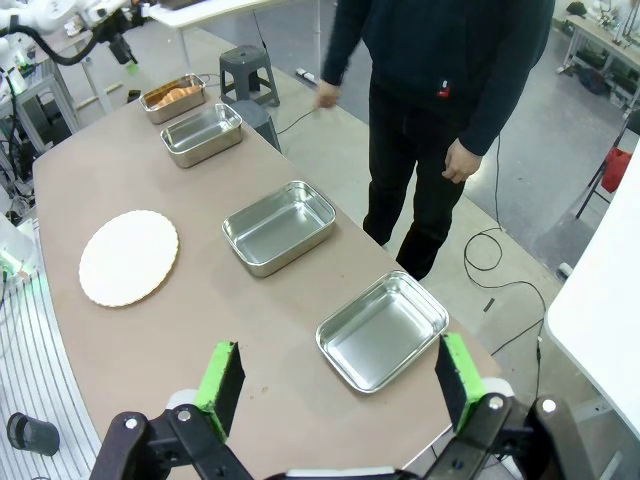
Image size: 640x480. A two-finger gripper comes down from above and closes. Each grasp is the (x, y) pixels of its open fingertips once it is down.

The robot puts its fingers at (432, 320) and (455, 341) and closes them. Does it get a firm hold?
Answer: No

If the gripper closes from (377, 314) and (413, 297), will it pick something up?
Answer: No

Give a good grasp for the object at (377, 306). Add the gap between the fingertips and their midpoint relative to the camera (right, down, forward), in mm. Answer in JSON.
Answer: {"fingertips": [[402, 345], [424, 369]], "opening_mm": 51, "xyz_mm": [140, 167, 518]}

